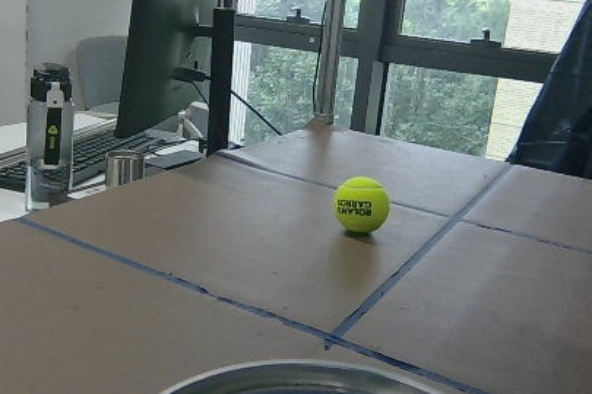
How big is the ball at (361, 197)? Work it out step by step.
Physical size ≈ 6.6 cm
Opposite edges: (361, 177), (361, 232)
Size in pixels = 232 − 177 = 55 px
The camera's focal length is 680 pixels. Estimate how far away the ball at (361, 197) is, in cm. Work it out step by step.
Depth = focal length × physical size ÷ size in pixels = 680 × 6.6 ÷ 55 = 81.6 cm
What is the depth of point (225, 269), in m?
0.69
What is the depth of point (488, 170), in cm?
119.4
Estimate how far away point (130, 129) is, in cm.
106.0
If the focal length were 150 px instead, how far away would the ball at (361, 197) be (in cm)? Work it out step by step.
Depth = focal length × physical size ÷ size in pixels = 150 × 6.6 ÷ 55 = 18.0 cm
